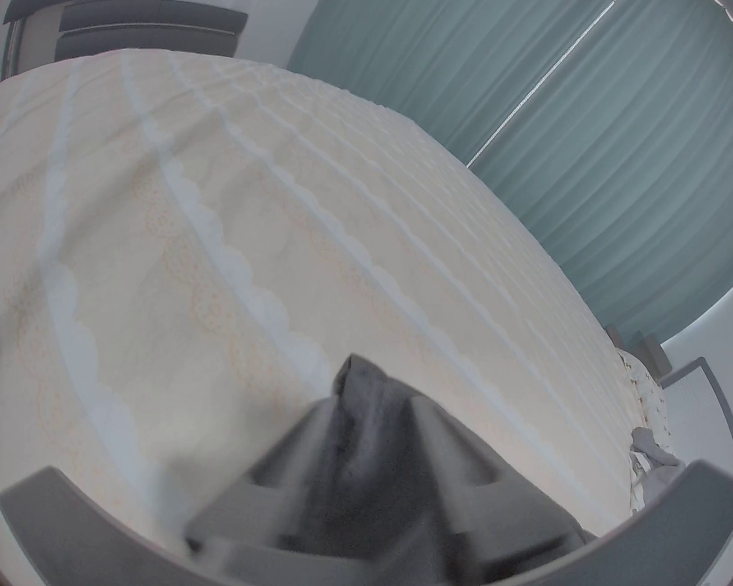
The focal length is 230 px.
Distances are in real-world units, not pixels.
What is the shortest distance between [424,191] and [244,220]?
26.5 cm

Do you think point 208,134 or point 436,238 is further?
point 436,238

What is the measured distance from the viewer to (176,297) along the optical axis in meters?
0.08

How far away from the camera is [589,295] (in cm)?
104.1

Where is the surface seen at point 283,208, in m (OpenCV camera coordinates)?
(-0.054, -0.054, 0.141)

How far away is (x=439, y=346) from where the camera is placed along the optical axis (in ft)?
0.47

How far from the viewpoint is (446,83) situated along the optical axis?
965 mm

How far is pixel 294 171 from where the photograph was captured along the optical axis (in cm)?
17.1

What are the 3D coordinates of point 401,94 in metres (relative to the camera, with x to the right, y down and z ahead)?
(0.205, -1.192, 1.122)

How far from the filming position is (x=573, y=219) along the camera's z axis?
0.94 metres

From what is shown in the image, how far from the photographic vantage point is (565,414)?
18.7 cm

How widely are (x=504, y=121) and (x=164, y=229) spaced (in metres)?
1.43

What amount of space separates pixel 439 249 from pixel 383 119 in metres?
0.54

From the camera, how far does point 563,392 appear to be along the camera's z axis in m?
0.21

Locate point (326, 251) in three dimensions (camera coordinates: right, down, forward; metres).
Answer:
(-0.024, -0.025, 0.140)

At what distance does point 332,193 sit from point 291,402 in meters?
0.16

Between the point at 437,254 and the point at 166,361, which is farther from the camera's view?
the point at 437,254

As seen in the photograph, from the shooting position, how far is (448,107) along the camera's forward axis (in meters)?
1.03

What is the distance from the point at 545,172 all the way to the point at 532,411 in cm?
131.8

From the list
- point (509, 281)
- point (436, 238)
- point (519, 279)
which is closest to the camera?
point (436, 238)

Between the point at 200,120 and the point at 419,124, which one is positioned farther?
the point at 419,124

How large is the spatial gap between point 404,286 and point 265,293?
9.3cm

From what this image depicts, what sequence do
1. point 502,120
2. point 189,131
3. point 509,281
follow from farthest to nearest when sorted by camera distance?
point 502,120, point 509,281, point 189,131
